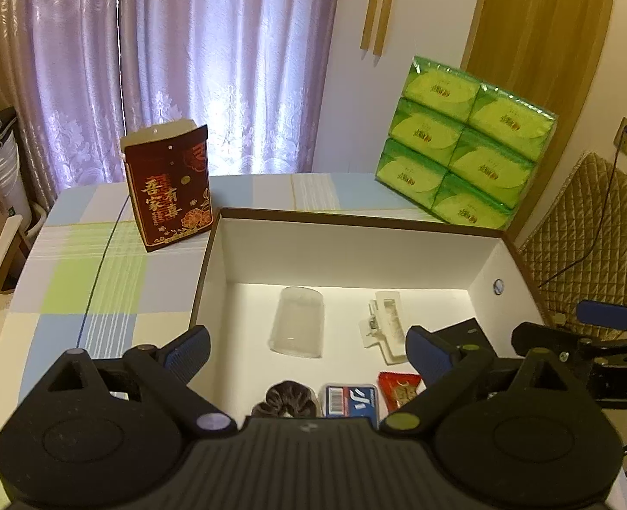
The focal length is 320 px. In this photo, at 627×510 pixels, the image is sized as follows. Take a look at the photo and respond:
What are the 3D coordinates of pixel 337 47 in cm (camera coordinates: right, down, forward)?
(9.0, -76.7, 101.5)

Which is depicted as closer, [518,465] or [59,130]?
[518,465]

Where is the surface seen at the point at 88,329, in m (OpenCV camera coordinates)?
(-0.265, 0.089, 0.306)

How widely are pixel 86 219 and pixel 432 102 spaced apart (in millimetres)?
602

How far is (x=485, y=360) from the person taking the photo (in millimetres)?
84

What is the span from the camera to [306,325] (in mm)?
363

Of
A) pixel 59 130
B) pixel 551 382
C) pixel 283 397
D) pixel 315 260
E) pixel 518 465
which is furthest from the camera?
pixel 59 130

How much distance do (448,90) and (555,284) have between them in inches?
25.80

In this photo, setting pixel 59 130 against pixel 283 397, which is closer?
pixel 283 397

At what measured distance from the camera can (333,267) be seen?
0.38 m

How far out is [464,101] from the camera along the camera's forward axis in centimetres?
43.3

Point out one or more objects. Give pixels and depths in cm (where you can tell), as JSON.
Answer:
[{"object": "dark scrunchie", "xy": [285, 401], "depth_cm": 26.5}, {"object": "red packet", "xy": [399, 390], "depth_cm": 29.2}, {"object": "checked tablecloth", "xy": [95, 277], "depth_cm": 35.7}, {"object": "quilted chair", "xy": [589, 233]}, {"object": "black box", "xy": [469, 336], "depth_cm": 32.4}, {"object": "large open box", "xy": [482, 273], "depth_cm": 39.5}]

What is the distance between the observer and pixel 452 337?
32.1cm

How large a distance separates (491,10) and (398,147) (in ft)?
1.14

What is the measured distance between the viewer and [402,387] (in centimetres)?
29.6

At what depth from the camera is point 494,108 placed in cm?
40.5

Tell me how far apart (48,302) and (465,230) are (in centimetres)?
53.2

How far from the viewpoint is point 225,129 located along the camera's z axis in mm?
1278
